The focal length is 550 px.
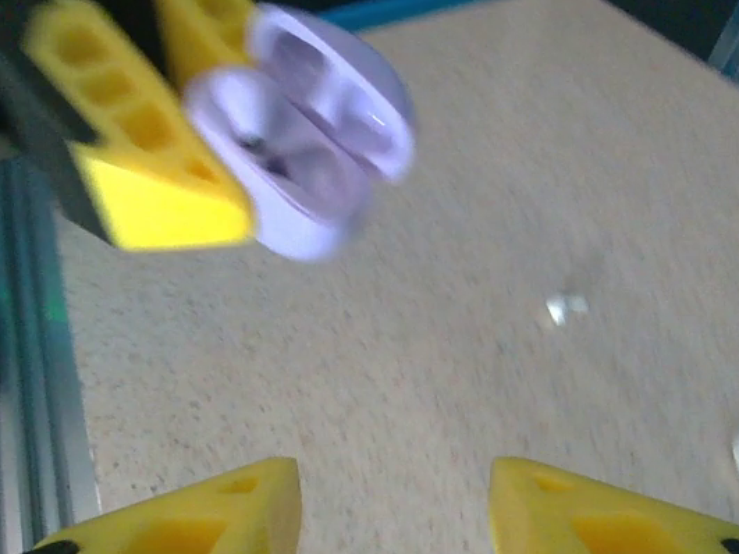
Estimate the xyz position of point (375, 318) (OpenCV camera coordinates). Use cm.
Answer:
(0.4, 3.1, 41.1)

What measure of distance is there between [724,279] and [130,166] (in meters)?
0.45

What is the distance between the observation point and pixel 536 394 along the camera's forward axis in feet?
1.20

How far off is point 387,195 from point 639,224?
8.68 inches

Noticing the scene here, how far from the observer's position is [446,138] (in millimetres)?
541

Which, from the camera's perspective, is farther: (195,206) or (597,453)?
(597,453)

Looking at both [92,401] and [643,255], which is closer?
[92,401]

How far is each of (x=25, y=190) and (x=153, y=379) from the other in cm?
26.8

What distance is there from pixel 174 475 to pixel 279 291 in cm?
15.1

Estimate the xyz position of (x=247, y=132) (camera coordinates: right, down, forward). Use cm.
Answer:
(-2.7, -3.2, 12.0)

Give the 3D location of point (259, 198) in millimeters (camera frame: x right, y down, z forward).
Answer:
(-25, -18, 123)

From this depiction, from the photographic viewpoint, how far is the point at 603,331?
0.40m

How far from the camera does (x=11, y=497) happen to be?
1.102 ft

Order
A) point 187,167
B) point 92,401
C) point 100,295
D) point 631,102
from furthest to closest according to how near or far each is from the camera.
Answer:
point 631,102 > point 100,295 > point 92,401 > point 187,167

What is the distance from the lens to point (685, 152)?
1.703 feet

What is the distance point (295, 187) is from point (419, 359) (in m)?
0.28

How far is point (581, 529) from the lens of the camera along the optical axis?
0.224 ft

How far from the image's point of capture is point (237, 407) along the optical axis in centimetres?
36.9

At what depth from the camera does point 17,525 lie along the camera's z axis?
1.069 feet

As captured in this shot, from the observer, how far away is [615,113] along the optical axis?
56.0 cm

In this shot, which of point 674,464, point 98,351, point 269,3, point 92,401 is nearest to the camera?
point 269,3

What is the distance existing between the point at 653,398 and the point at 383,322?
0.19 metres

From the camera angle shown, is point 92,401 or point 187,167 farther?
point 92,401
